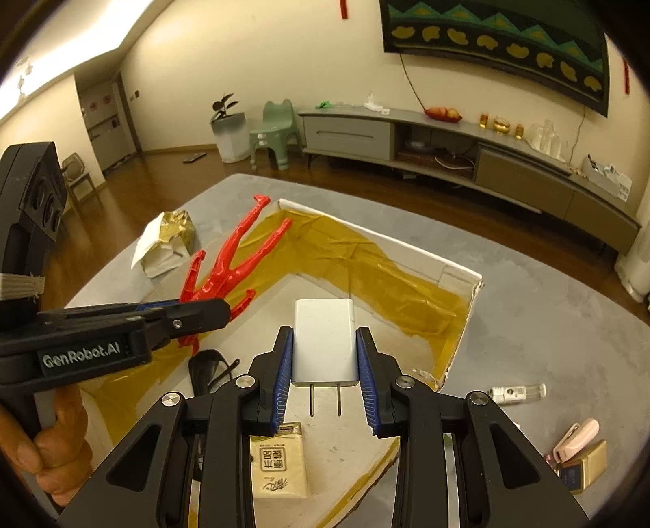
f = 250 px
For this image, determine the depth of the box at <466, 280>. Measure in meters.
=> 0.170 meters
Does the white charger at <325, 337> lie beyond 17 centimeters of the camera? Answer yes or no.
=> No
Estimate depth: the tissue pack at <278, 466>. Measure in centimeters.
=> 15.8 centimeters
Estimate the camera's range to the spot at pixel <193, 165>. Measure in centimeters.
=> 230.5 centimeters
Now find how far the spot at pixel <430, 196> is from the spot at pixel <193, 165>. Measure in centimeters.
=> 237.0 centimeters
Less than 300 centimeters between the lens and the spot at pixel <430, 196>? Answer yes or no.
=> Yes
